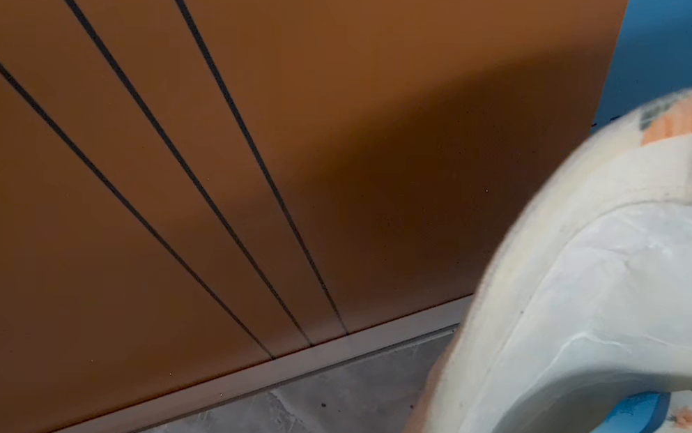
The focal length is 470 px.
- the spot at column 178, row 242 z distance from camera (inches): 11.9
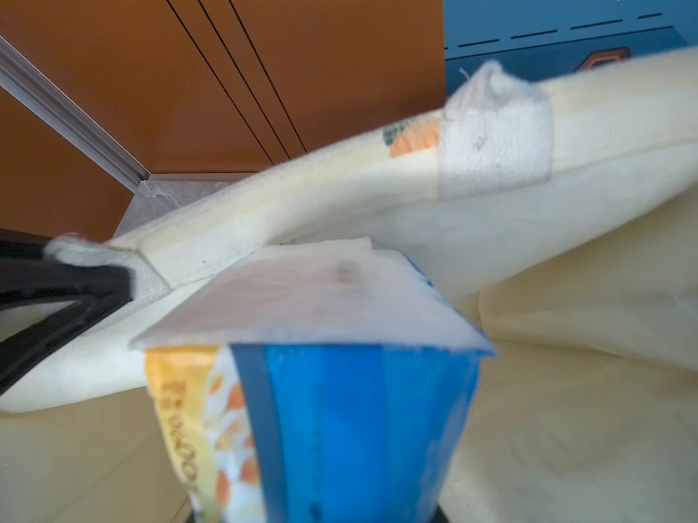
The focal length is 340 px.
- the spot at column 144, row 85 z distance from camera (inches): 19.0
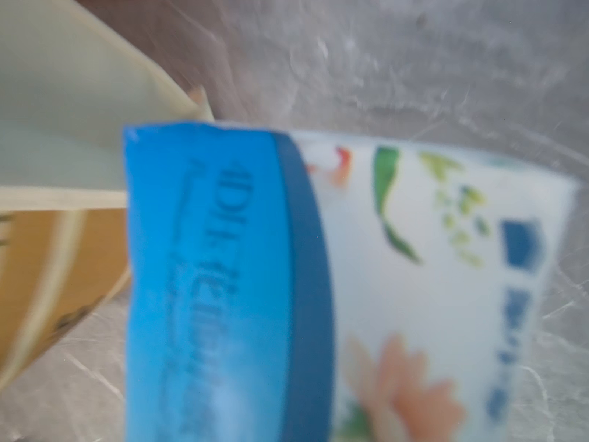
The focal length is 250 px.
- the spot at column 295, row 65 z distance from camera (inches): 11.5
